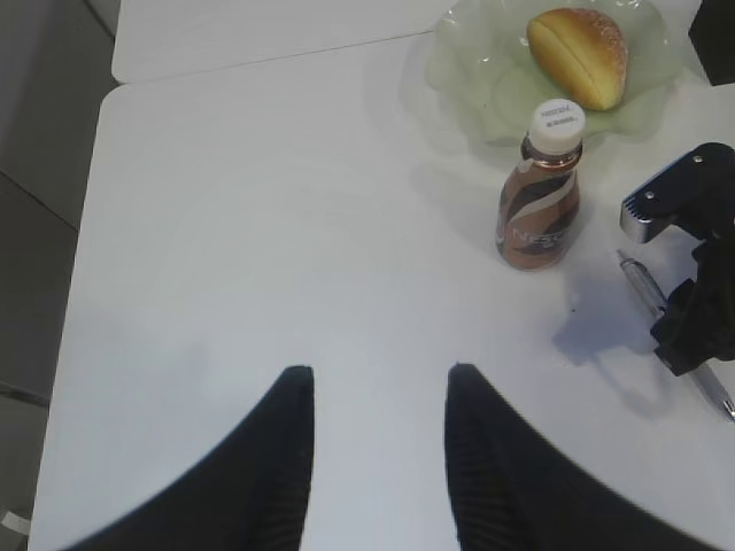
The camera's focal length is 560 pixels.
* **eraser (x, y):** not in frame
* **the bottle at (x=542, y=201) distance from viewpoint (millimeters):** 384
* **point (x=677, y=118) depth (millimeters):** 516
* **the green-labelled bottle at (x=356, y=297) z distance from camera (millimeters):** not visible
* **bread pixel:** (x=577, y=55)
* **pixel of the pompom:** not in view
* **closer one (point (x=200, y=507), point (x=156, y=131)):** point (x=200, y=507)
